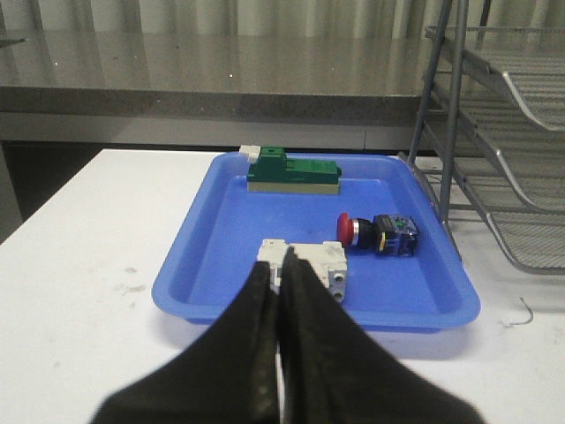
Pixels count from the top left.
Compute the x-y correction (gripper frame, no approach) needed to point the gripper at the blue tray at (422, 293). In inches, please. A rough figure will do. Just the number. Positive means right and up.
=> 5, -6
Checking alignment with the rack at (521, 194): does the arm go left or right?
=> right
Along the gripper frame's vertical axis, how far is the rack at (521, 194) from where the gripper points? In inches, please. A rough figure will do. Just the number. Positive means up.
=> -2
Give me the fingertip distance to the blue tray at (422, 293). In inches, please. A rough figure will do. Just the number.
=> 12
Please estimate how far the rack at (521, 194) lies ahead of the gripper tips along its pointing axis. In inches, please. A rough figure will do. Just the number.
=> 9
